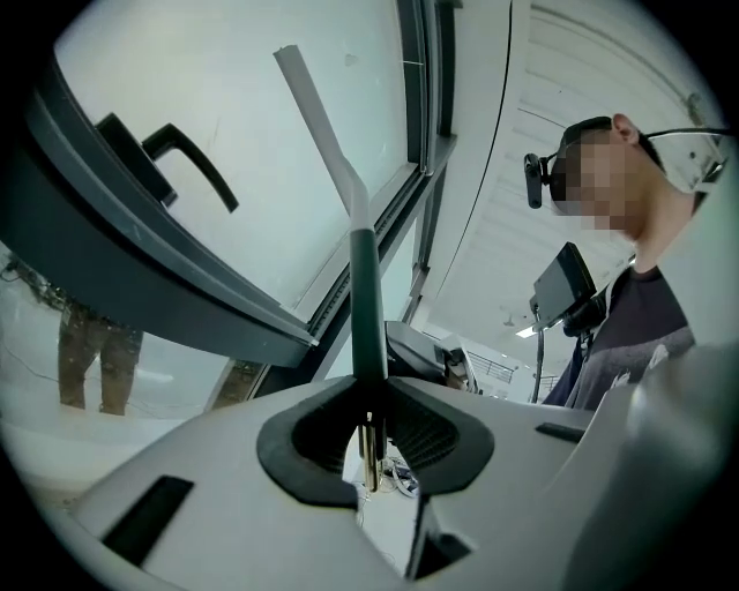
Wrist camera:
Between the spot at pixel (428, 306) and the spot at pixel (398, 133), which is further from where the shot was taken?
the spot at pixel (428, 306)
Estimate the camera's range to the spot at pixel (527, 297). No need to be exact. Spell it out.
two thousand sixty-four millimetres
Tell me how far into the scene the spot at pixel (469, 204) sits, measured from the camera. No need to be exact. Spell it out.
one thousand three hundred fifty-three millimetres
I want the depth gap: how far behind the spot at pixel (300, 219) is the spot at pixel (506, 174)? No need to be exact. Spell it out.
seven hundred fifty-nine millimetres
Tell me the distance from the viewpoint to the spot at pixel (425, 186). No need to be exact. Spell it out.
six hundred thirty-five millimetres
